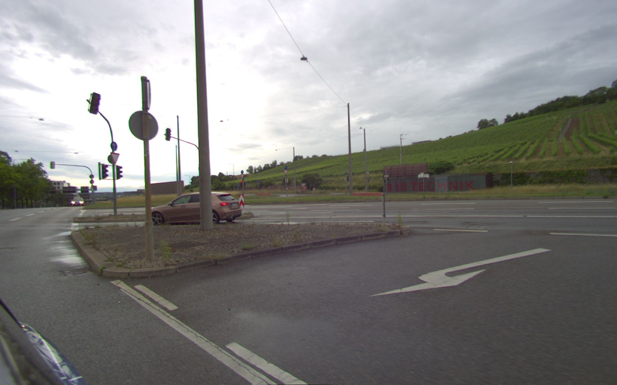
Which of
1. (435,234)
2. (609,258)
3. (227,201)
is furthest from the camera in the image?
(227,201)

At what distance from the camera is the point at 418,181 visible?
57.8 meters

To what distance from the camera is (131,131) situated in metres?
6.27

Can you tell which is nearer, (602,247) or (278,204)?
(602,247)

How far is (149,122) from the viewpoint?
650 cm

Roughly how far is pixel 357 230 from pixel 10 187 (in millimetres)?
88722

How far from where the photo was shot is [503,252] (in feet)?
21.6

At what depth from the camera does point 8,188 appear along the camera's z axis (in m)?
68.8

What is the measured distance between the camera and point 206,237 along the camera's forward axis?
8.84 meters

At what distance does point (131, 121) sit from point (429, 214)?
1239 centimetres

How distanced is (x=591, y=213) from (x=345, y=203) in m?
14.4

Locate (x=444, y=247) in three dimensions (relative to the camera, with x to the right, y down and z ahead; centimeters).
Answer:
(315, 123, 718)

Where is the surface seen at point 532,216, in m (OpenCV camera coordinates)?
(8.41, 0.90, 11.75)

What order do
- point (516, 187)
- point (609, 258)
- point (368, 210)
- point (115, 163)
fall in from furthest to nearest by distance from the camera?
point (516, 187)
point (115, 163)
point (368, 210)
point (609, 258)

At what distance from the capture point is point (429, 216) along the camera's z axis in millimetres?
13589

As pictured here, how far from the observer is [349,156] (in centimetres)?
4143

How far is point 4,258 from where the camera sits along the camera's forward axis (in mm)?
7771

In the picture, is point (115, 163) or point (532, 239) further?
point (115, 163)

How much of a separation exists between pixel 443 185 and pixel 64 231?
53.5 meters

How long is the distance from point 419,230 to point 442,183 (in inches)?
1927

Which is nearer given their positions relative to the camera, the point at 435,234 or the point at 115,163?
the point at 435,234

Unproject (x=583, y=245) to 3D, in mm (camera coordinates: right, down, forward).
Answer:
(6026, 1136, 6908)

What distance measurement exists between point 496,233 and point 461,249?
8.38 ft
